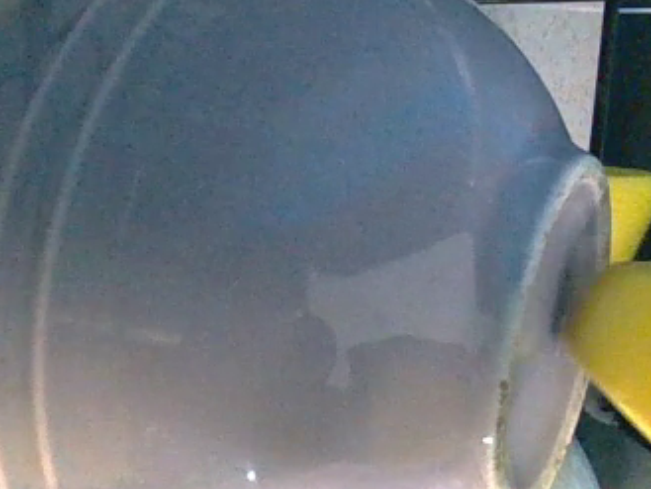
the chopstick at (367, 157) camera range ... Can't see any chopstick
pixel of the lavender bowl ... (236, 278)
